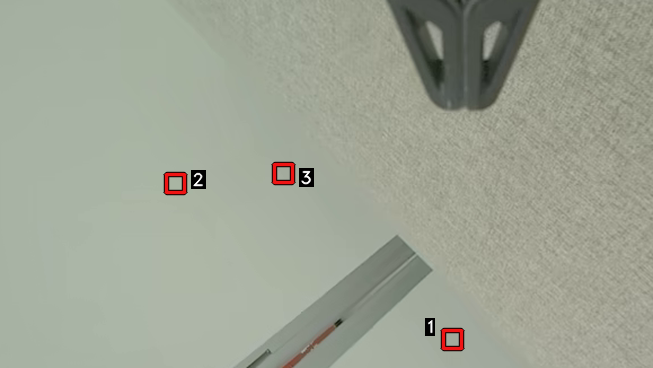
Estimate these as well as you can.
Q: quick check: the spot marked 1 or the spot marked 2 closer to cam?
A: The spot marked 1
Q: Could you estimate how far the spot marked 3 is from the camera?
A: Around 87.1 cm
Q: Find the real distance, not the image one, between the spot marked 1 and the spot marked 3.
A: Around 34.6 cm
